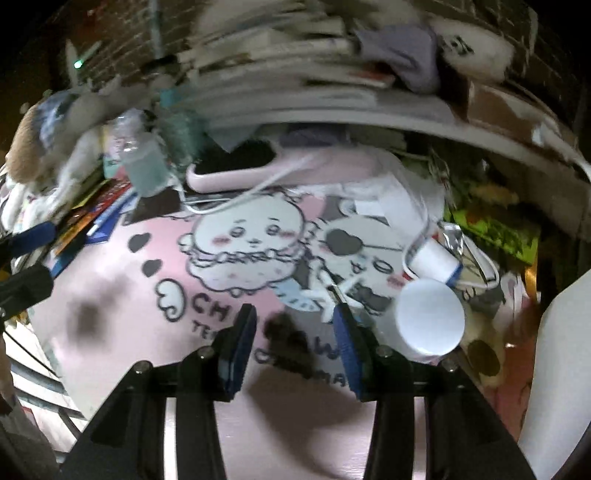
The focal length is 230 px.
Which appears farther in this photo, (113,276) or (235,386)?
(113,276)

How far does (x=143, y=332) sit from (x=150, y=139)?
0.195 metres

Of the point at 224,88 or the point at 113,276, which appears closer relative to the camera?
the point at 113,276

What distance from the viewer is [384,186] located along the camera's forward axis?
198 mm

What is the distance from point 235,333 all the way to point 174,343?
7.4cm

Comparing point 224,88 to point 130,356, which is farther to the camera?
point 224,88

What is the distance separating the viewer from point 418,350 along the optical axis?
0.077 meters

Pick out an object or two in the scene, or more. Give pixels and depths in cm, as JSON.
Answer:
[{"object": "small white tube", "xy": [436, 259], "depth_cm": 12.9}, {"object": "white round jar", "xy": [429, 321], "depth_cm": 8.3}]

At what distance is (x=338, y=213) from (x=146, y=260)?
0.584 ft

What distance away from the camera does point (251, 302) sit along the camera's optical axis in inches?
5.82

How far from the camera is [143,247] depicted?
18.0 cm

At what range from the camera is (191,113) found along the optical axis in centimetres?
19.8

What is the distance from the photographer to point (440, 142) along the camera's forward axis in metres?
0.210

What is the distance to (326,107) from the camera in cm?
17.5

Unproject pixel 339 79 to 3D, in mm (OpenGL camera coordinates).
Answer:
(42, 162, -168)

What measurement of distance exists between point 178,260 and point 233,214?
0.214 ft

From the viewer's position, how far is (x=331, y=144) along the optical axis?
8.11 inches

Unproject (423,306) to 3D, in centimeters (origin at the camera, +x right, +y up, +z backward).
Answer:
(5.7, -2.6, -8.7)
